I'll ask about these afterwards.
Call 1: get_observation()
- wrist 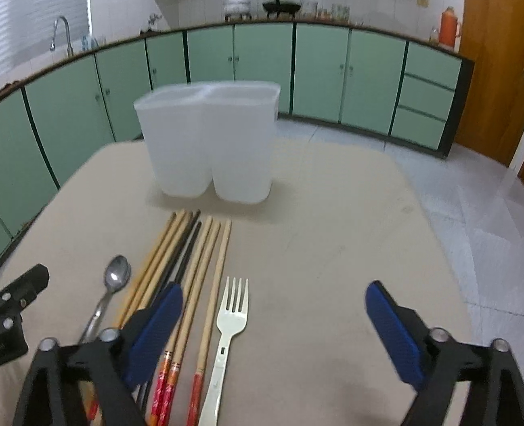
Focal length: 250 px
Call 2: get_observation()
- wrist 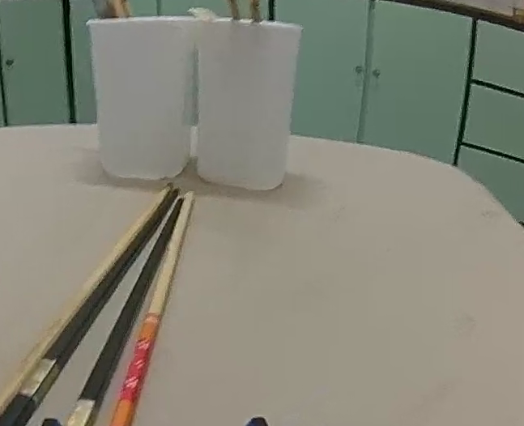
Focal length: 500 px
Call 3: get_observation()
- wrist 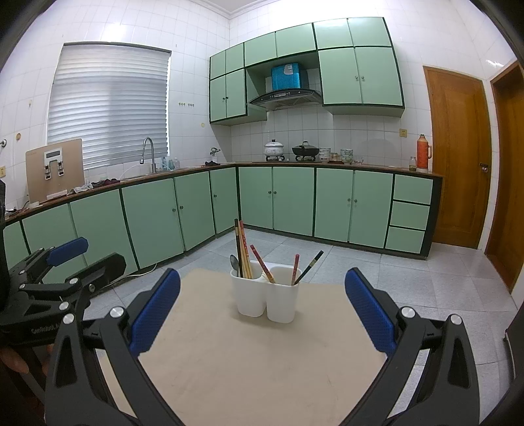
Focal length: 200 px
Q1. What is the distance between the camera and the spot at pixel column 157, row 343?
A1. Depth: 0.338 meters.

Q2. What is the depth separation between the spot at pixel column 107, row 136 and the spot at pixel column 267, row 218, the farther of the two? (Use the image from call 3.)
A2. 0.858 meters.

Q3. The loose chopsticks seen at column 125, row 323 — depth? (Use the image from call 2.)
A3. It's roughly 0.198 meters from the lens.

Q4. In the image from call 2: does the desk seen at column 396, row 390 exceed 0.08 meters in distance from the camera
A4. yes

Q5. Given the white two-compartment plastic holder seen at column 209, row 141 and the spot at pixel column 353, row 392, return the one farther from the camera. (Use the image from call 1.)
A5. the white two-compartment plastic holder seen at column 209, row 141

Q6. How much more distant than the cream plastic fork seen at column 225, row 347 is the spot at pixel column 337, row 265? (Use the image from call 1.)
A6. Around 0.054 meters deeper.

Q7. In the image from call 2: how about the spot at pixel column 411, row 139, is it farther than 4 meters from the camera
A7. no

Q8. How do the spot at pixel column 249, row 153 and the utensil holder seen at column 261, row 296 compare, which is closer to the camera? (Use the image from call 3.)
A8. The utensil holder seen at column 261, row 296 is nearer.

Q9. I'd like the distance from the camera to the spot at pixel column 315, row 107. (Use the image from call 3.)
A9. 2.084 meters.

